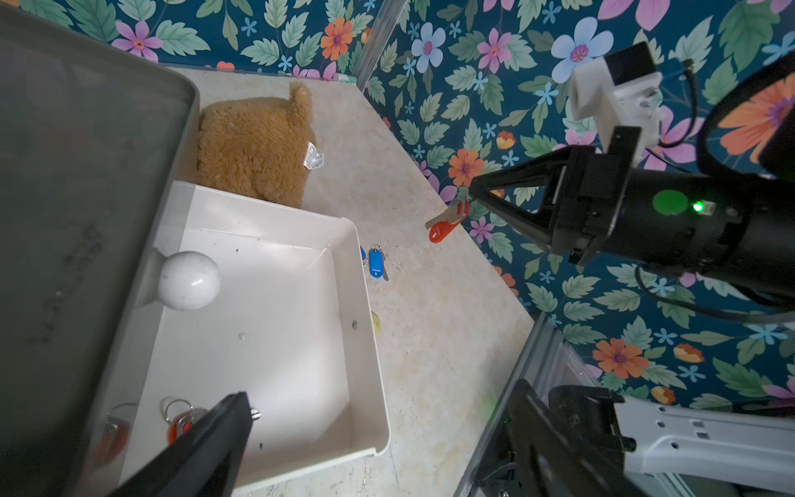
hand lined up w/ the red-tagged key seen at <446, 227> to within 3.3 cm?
no

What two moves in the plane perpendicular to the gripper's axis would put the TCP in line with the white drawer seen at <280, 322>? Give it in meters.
It's 0.097 m left and 0.085 m down in the gripper's frame.

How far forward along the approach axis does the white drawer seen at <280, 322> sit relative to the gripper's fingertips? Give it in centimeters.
The white drawer seen at <280, 322>: 14.1 cm.

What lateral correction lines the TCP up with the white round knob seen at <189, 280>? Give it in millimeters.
Looks like 95 mm left.

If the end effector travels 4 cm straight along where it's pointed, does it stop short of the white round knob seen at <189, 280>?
yes

